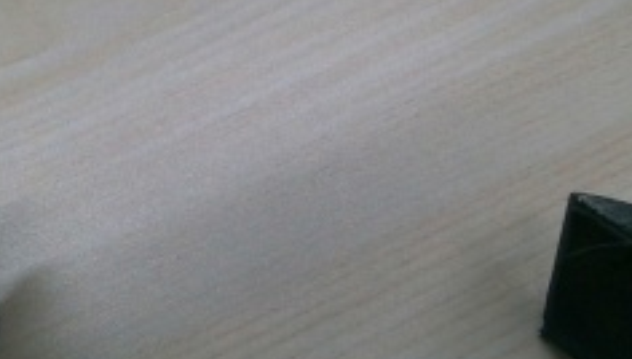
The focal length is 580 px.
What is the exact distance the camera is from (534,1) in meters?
0.141

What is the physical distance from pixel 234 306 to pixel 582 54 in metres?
0.092

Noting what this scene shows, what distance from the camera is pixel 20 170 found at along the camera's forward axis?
106 millimetres

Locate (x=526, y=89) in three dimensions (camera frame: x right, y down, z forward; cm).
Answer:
(4.3, -1.9, 12.9)

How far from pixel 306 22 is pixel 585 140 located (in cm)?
6.1

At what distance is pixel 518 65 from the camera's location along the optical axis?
0.132m

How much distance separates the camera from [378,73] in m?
0.126

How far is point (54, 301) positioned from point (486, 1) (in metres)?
0.112

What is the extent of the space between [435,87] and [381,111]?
0.043 ft

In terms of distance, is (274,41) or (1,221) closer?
(1,221)

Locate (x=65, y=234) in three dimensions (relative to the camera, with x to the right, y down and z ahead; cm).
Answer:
(-4.6, 1.0, 10.2)

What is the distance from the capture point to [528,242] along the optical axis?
11.4 cm

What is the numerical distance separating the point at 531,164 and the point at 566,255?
0.116 ft

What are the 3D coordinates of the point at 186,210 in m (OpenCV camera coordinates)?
(-0.024, 0.006, 0.107)

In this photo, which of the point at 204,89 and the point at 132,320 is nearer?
the point at 132,320

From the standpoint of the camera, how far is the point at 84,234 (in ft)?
0.335

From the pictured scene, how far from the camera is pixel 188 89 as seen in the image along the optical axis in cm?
11.8

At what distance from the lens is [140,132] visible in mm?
113

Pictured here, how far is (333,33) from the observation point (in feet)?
0.425

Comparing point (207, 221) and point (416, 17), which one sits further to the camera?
point (416, 17)

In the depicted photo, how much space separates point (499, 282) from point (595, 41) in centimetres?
6.2
